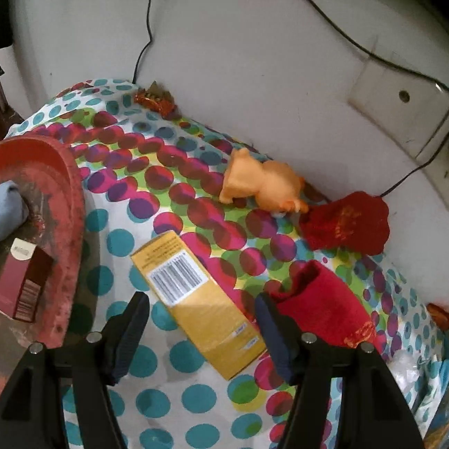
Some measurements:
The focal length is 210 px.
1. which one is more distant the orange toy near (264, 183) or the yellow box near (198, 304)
The orange toy, by depth.
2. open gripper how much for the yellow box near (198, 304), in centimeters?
2.9 centimeters wide.
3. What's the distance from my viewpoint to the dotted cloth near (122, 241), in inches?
I'd say 6.7 inches.
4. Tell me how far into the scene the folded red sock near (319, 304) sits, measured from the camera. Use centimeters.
That's 11.1 centimeters.
